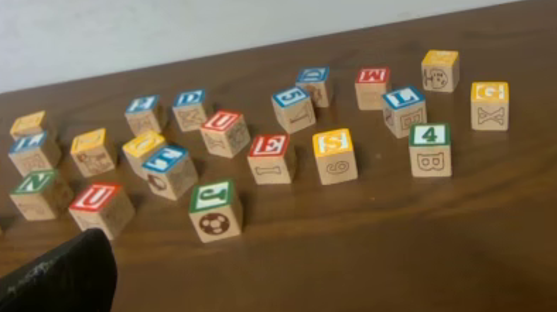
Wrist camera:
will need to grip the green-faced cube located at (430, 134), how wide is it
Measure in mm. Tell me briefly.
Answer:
The true width of the green-faced cube located at (430, 134) is 29 millimeters.
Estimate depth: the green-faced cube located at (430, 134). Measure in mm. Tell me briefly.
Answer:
The range from the camera to the green-faced cube located at (430, 134) is 349 millimeters.
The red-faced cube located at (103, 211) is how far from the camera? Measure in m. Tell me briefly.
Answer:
In camera coordinates, the red-faced cube located at (103, 211) has a depth of 0.343 meters.
